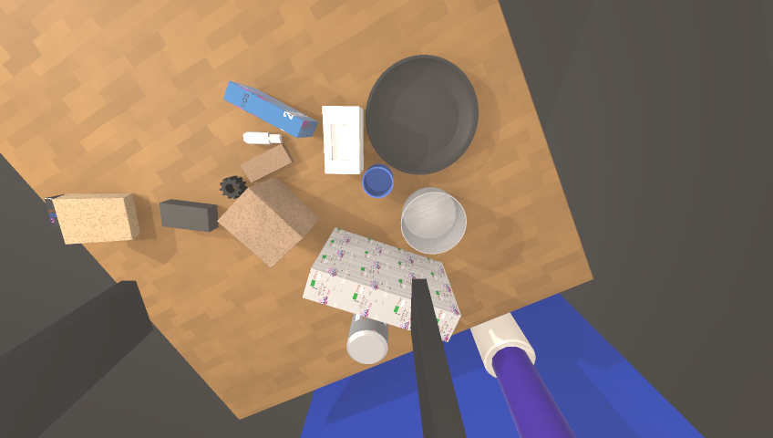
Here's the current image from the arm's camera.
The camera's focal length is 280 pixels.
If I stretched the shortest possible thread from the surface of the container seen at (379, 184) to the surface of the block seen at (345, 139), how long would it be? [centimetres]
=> 0.5
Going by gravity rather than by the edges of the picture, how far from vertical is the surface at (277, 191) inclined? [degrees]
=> 0
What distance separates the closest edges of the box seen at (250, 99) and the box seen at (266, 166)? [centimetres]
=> 2.7
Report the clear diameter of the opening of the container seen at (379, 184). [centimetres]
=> 3.9
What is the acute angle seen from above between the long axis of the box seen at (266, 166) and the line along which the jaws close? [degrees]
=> 25
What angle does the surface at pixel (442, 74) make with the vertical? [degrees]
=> 61
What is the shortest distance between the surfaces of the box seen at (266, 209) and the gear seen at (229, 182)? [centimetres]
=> 1.5
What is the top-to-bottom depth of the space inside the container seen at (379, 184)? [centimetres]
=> 3.5
